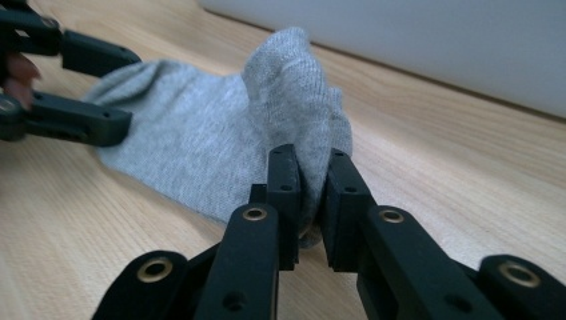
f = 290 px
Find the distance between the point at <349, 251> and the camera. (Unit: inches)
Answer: 3.1
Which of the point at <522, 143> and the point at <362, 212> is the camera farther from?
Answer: point at <522, 143>
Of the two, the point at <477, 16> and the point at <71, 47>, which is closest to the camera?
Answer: point at <477, 16>
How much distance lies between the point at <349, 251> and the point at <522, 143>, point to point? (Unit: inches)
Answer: 4.2
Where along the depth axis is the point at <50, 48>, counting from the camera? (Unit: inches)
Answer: 6.3
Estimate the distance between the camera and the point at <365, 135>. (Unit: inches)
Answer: 5.6
